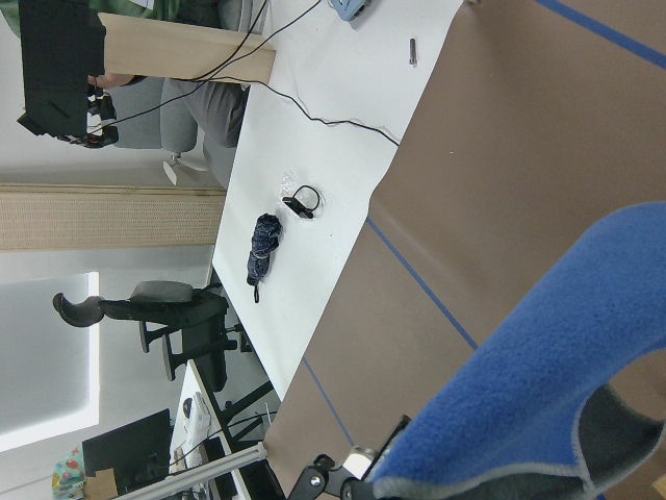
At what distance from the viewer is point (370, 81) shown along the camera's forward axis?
0.934 meters

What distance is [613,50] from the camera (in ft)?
1.576

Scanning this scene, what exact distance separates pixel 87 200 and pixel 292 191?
5.731 ft

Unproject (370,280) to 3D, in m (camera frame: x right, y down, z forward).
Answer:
(0.064, 0.056, 0.842)

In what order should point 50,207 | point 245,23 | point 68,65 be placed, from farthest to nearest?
point 50,207 > point 245,23 > point 68,65

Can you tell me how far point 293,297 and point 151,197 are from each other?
1.682 m

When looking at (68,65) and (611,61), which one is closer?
(611,61)

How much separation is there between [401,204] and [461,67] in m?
0.219

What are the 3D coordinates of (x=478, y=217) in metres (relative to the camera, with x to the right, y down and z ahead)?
(0.191, -0.042, 0.640)

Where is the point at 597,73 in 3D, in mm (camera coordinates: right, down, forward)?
(272, -181, 496)

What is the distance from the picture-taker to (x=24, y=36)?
2.977 ft

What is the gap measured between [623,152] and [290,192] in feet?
2.778

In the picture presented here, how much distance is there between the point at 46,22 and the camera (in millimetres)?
918

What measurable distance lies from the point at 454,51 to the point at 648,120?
0.264 meters

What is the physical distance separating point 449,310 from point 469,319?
0.038 meters

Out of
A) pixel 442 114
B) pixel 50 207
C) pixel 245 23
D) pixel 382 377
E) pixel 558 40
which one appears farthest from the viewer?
pixel 50 207

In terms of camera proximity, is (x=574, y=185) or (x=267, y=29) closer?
(x=574, y=185)

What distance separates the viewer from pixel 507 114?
0.586 meters

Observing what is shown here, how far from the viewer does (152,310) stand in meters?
2.629

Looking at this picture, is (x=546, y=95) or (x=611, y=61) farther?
(x=546, y=95)

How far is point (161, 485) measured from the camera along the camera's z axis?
115.4cm

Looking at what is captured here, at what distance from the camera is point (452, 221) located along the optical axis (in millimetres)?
677

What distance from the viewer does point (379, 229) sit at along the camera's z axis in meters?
0.807
